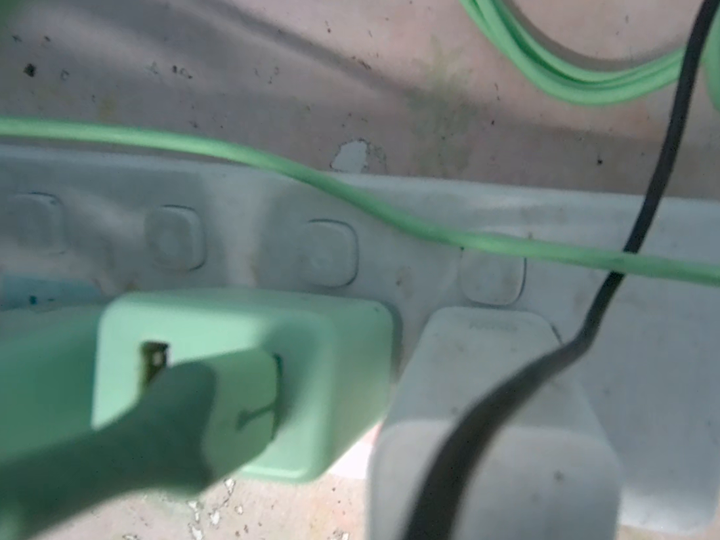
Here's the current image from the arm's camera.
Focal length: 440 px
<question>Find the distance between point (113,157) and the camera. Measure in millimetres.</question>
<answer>133</answer>
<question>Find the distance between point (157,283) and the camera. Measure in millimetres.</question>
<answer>131</answer>
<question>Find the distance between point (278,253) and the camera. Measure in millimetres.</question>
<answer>118</answer>
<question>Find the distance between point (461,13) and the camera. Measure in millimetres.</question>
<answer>125</answer>
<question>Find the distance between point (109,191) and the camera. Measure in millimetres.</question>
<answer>133</answer>
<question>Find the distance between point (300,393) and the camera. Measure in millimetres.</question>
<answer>78</answer>
